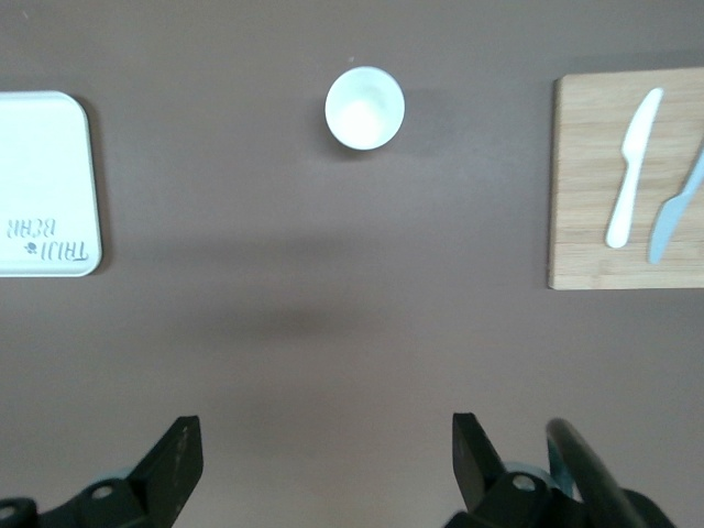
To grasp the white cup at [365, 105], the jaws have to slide right.
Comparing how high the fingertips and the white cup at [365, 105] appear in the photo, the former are lower.
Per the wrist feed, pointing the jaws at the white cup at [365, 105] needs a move up.
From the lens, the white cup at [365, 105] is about 464mm away.
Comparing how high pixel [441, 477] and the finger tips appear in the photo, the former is lower.
